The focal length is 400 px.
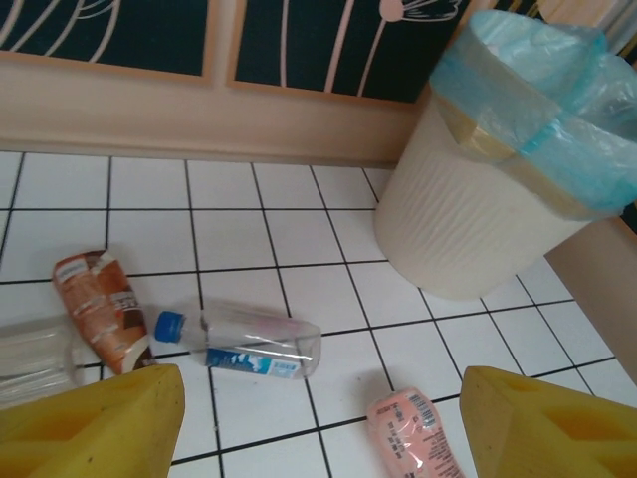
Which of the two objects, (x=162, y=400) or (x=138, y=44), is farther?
(x=138, y=44)

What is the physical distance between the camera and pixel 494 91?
0.363m

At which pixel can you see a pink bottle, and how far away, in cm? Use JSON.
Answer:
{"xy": [413, 433], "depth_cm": 36.2}

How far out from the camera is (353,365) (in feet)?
1.495

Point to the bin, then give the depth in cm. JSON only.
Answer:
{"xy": [478, 199], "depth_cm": 43.6}

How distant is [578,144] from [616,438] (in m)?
0.364

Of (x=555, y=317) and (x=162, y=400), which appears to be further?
(x=555, y=317)

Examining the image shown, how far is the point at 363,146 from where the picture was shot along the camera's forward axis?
2.350ft

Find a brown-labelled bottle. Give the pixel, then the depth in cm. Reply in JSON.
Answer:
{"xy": [100, 310], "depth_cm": 35.4}

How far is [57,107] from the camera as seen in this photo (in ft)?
1.670

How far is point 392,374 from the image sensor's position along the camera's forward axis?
46.4 centimetres

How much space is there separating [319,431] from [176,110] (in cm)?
46.1

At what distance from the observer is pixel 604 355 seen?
59.0cm

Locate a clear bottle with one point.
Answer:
(30,358)

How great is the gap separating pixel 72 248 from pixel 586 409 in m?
0.495

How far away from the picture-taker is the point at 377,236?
0.594 meters

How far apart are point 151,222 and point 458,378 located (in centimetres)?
43.1

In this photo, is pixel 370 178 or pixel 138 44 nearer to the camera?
pixel 138 44

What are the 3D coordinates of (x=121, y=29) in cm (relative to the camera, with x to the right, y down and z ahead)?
(-23.0, -25.0, 46.0)

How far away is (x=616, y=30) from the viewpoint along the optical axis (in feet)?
2.051

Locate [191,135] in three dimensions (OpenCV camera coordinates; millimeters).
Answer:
(-191, -161, 599)
